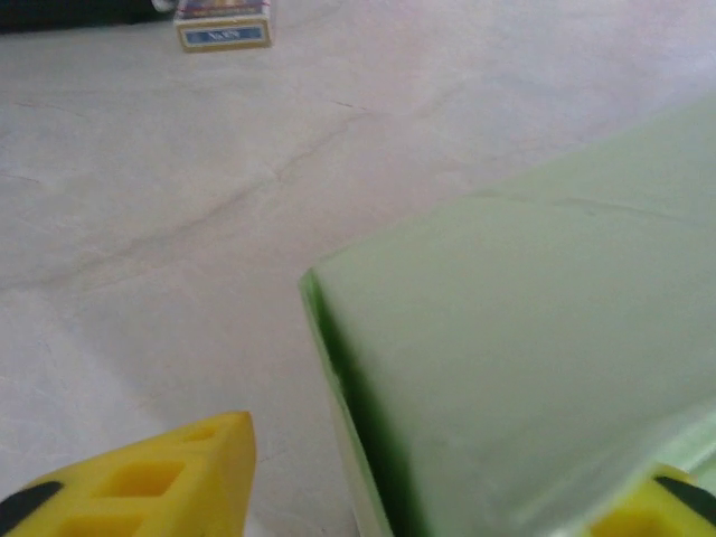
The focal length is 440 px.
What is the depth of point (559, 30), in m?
0.292
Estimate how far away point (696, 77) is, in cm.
25.2
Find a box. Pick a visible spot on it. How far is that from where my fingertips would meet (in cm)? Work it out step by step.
Where the fingertips would meet: at (355, 436), depth ≈ 9.3 cm
Box: at (209, 25), depth ≈ 27.7 cm
Forward = object depth − fingertip depth = 27.7 − 9.3 = 18.4 cm
Right of the fingertips ≈ -9.1 cm
Down from the fingertips ≈ -19.1 cm
Straight-line distance = √(forward² + right² + down²) = √(18.4² + (-9.1)² + (-19.1)²) = 28.0 cm
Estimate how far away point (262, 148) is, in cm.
22.6
